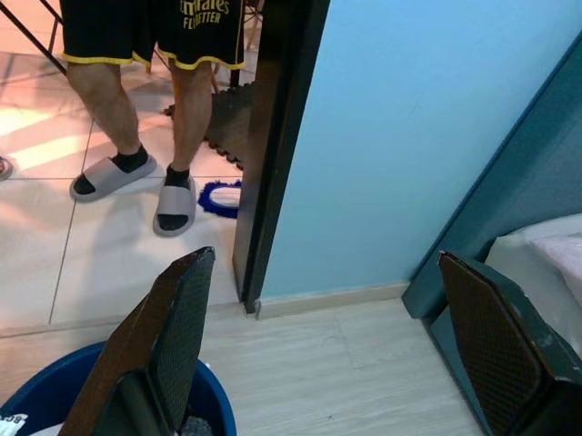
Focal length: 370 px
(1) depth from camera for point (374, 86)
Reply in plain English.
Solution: The depth at point (374, 86) is 516mm.
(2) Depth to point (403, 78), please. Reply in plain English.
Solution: Point (403, 78) appears at a camera distance of 517mm.
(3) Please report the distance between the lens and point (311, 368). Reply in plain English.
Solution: The z-distance from the camera to point (311, 368) is 834mm.
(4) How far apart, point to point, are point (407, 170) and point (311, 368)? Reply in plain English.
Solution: Taking depth into account, point (407, 170) and point (311, 368) are 487mm apart.
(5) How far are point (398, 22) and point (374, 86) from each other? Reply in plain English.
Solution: Measured point to point, point (398, 22) and point (374, 86) are 86mm apart.
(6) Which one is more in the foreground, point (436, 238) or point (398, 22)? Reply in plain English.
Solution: Comparing point (436, 238) with point (398, 22), the nearer to the camera is point (398, 22).
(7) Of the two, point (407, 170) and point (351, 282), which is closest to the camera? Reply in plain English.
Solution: Between point (407, 170) and point (351, 282), the one more in the foreground is point (407, 170).
